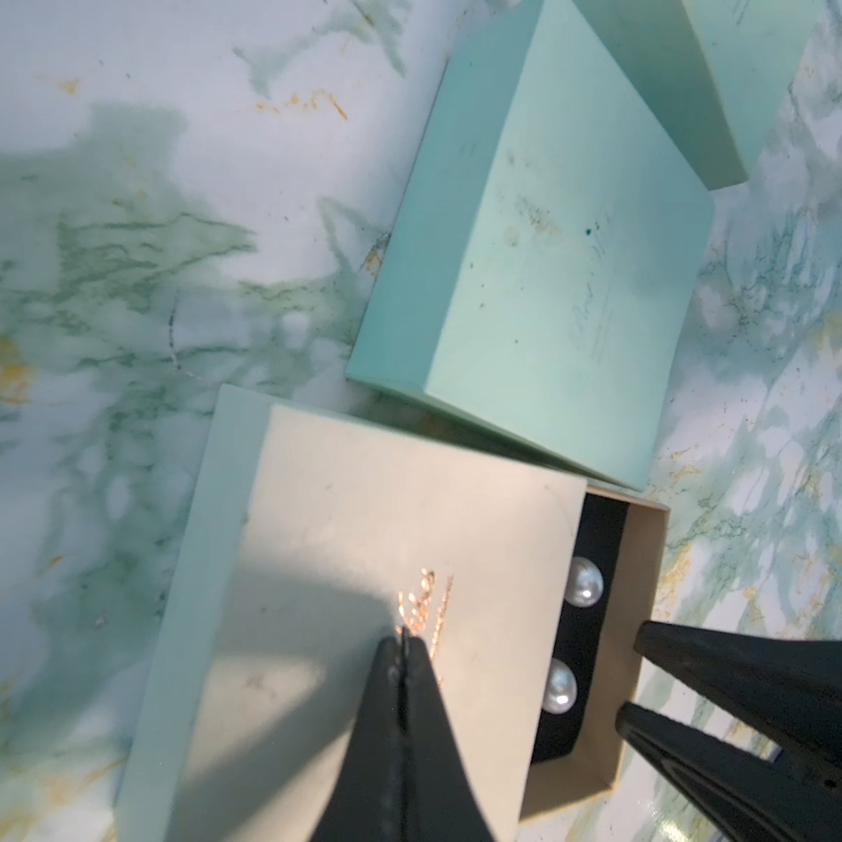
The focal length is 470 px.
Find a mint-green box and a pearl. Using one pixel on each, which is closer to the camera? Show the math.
Mint-green box: at (535, 285), depth ≈ 11.0 cm
Pearl: at (558, 699), depth ≈ 13.8 cm
Depths: 11.0 < 13.8
Closer: mint-green box
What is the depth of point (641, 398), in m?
0.14
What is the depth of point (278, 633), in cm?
8.4
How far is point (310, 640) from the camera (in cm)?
8.7
